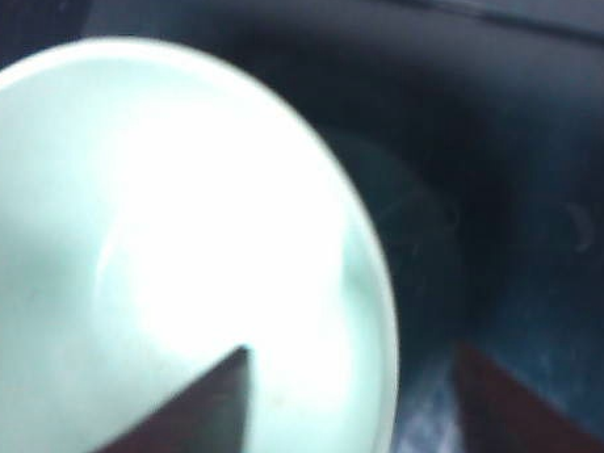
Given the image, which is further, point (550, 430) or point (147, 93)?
point (147, 93)

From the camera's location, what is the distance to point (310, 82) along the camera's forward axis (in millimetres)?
165

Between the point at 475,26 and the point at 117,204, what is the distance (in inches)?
4.27

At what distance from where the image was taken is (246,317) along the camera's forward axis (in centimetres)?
16.6

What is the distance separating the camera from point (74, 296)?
0.176 meters

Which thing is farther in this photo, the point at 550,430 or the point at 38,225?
the point at 38,225

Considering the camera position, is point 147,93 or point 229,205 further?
point 229,205

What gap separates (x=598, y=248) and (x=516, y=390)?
0.203ft

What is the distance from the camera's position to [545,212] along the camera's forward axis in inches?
5.68

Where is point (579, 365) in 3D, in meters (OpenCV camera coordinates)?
(0.068, 0.034, 0.142)

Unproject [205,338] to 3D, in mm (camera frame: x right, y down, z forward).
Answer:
(-27, 32, 171)

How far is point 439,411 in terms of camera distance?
153 mm

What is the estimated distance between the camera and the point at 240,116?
142mm

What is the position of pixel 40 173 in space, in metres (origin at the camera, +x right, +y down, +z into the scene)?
(-0.066, -0.013, 0.155)

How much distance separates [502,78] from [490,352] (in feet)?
0.231

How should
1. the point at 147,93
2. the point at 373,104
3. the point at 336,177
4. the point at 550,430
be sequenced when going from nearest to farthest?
the point at 550,430 → the point at 336,177 → the point at 147,93 → the point at 373,104

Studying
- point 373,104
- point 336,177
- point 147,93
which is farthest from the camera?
point 373,104

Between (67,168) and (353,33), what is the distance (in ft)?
0.272

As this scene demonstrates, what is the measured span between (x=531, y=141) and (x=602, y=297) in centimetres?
4.2

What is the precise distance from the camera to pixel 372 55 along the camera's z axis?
0.522 feet

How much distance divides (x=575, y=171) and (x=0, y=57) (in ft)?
0.589

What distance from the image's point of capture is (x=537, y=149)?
0.145 m

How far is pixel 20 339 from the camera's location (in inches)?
6.55
